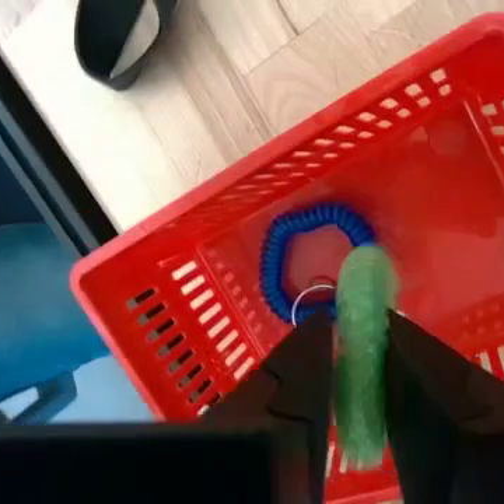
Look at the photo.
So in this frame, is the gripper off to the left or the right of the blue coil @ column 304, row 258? right
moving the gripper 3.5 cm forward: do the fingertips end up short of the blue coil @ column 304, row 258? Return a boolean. true
